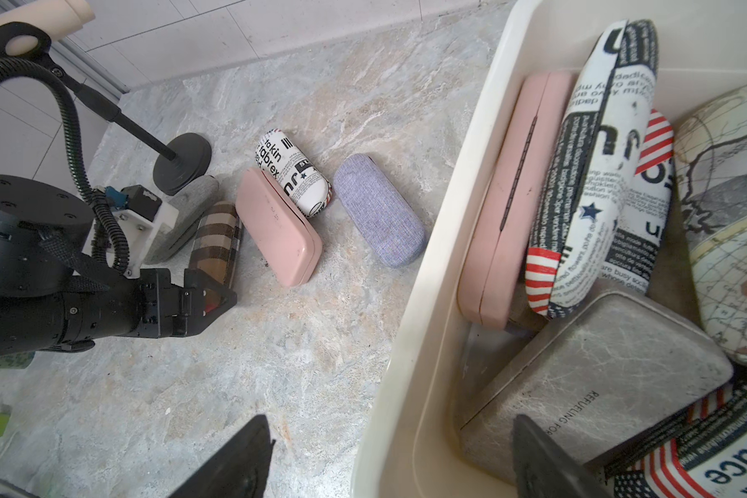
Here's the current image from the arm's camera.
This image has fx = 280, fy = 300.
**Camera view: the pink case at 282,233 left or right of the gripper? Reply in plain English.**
Left for the pink case at 282,233.

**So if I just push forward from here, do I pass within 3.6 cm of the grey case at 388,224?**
yes

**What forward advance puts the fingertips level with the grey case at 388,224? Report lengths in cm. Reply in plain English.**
It's 24.4 cm.

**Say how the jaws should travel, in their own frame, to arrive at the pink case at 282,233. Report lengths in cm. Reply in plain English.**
The gripper should go 12.9 cm left, 3.2 cm down and 26.2 cm forward.

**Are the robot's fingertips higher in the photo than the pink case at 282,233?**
No.

